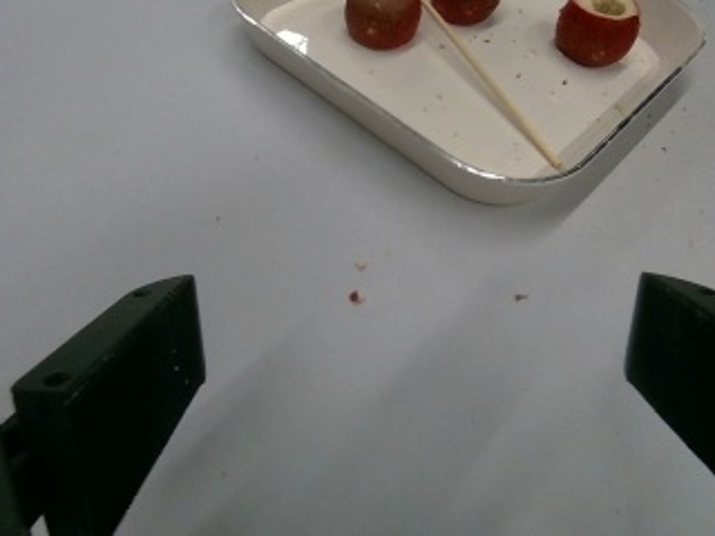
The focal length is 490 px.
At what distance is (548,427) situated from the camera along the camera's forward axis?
0.117 meters

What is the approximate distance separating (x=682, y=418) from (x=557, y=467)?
4.2 cm

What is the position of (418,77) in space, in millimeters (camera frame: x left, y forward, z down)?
(-23, 184, -73)

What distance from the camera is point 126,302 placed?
77 millimetres

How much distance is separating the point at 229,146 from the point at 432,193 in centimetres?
6.9

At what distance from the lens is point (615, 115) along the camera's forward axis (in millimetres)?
181

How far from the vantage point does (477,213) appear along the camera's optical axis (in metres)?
0.153

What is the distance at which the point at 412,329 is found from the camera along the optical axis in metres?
0.129

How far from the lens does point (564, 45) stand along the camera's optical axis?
0.638 ft

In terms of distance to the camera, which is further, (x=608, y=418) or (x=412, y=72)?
(x=412, y=72)

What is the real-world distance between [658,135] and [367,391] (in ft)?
0.495

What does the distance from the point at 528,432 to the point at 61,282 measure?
12.6 cm

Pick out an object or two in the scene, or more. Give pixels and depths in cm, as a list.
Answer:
- thin pale wooden skewer (494, 90): 18.2 cm
- glossy white ceramic-looking square tray (472, 177): 13.9 cm

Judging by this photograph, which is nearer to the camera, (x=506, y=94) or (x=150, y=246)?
(x=150, y=246)

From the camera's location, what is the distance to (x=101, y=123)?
162 millimetres

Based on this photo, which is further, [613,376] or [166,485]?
[613,376]

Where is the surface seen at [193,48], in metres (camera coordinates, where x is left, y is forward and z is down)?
(0.064, 0.188, -0.086)

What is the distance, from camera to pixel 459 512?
0.345 feet
